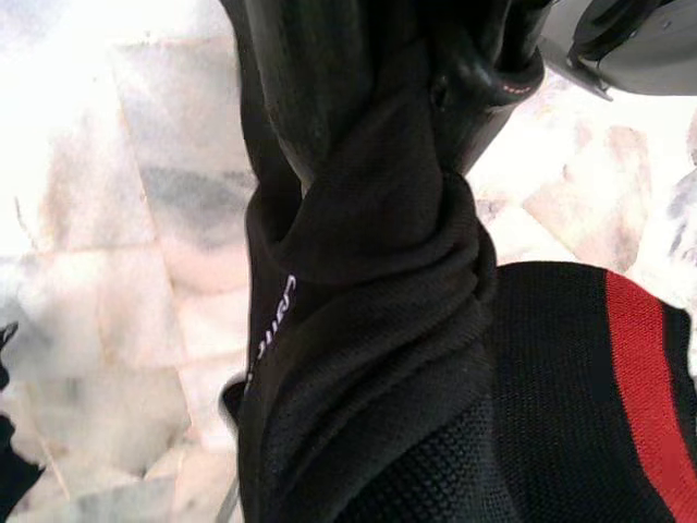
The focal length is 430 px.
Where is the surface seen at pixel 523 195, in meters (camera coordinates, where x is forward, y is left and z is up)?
(0.853, -0.342, 0.147)

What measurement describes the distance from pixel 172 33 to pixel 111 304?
0.47m

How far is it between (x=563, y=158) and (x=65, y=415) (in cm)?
110.8

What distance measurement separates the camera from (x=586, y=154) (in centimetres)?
83.4

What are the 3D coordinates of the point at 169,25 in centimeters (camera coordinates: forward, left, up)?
(61.8, 25.7, 35.1)

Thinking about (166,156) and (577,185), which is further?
(577,185)

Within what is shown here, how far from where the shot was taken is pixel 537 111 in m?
0.78

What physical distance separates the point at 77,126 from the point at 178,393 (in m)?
0.53

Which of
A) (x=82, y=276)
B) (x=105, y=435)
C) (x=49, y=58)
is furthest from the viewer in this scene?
(x=105, y=435)

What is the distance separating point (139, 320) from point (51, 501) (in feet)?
1.72

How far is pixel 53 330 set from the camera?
79.2 centimetres

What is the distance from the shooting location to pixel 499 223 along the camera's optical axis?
2.892 feet

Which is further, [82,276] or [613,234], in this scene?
[613,234]

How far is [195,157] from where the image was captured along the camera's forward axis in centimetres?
70.1

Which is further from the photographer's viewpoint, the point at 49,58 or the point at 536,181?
the point at 536,181

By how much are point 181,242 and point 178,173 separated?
0.393ft

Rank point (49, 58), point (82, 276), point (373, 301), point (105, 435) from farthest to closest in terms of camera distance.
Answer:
point (105, 435), point (82, 276), point (49, 58), point (373, 301)

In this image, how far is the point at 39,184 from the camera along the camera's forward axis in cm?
67.9

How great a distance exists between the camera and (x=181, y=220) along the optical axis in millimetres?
739

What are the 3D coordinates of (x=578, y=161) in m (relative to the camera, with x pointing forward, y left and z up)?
(0.838, -0.445, 0.211)

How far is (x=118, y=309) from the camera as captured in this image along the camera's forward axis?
0.79 metres

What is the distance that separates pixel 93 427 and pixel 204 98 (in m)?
0.70

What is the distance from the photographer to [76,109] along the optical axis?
25.27 inches
